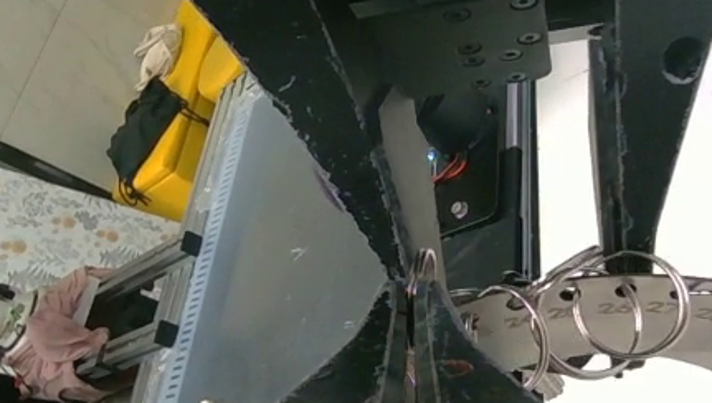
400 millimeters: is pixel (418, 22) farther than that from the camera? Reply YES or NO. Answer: NO
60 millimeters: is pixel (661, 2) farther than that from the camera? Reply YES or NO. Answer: YES
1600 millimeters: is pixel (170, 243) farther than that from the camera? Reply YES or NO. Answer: NO
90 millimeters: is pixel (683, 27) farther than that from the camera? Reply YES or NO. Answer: YES
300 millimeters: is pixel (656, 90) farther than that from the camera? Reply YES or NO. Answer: NO
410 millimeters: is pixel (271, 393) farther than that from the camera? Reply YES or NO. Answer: YES
